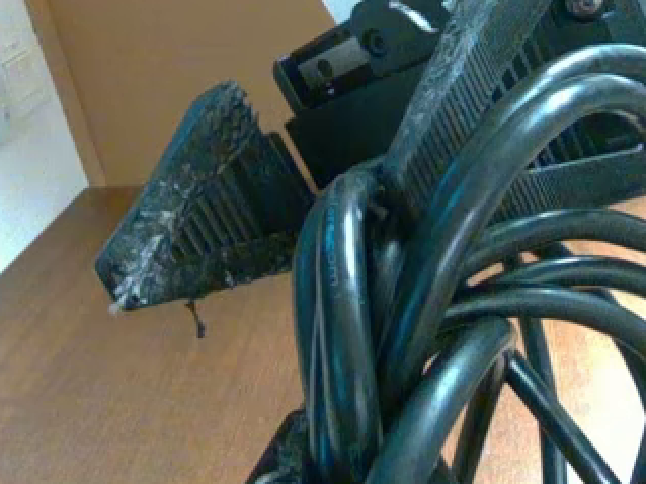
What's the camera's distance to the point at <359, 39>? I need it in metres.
0.181 m.
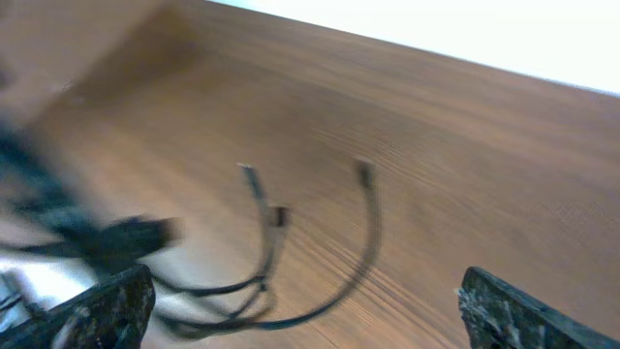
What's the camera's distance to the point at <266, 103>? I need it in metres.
0.609 m.
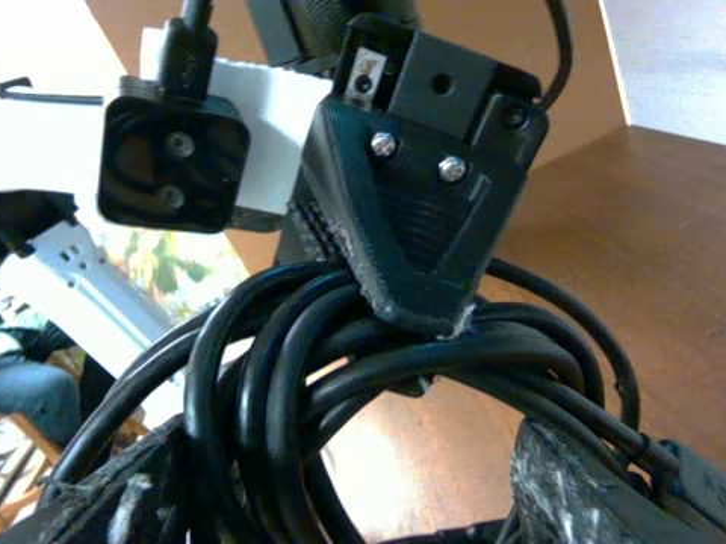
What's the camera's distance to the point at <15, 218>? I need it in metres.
0.357 m.
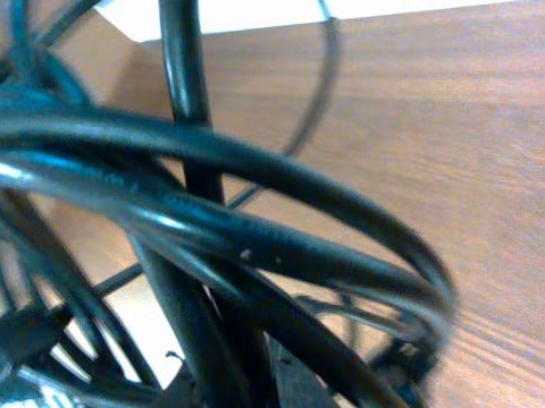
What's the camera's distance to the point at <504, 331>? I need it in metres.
0.357 m.
